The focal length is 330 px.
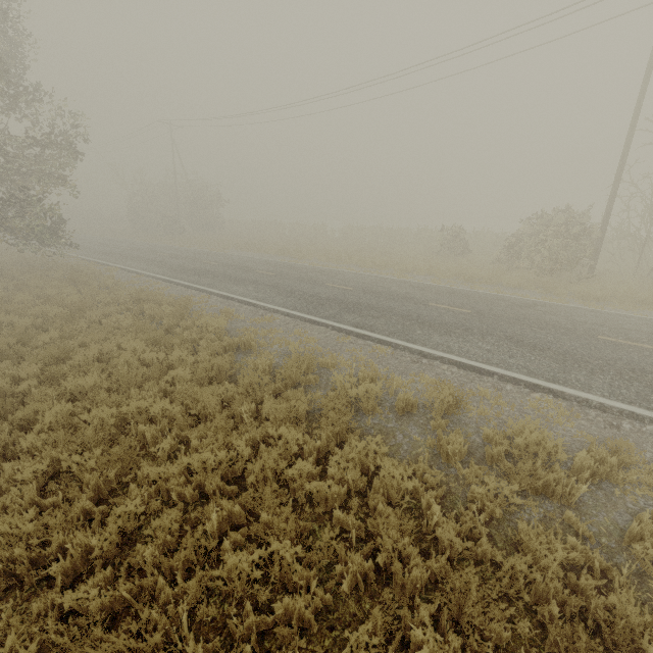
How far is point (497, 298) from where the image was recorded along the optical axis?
13094 millimetres

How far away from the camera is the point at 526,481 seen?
4.41m

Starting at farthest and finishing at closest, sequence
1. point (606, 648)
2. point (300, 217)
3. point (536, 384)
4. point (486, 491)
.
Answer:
point (300, 217) → point (536, 384) → point (486, 491) → point (606, 648)

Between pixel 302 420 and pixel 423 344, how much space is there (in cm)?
436

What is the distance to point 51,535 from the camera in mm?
4250

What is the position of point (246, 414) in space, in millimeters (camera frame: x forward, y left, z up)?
(6191, 1519, -1674)

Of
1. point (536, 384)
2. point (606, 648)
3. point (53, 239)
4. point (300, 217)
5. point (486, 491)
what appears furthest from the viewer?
point (300, 217)

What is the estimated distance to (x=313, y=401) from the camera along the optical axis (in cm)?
686

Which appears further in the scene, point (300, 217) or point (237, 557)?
point (300, 217)

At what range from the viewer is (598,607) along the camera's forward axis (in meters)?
3.37

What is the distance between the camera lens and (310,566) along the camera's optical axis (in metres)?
3.92

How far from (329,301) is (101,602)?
10.3 m

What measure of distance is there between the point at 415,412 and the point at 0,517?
6253 mm

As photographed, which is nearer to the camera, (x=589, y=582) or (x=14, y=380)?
(x=589, y=582)

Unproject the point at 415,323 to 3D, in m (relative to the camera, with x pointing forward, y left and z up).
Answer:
(10.38, -2.84, 0.08)

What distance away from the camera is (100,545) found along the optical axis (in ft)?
12.4

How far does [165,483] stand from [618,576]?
5716mm

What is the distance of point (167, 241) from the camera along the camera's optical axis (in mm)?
32844

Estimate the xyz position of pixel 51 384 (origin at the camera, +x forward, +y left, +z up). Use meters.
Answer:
(7.39, 6.23, -1.31)

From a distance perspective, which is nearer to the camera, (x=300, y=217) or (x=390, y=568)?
(x=390, y=568)

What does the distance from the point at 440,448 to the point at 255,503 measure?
3.05m

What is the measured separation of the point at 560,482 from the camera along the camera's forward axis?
4531mm
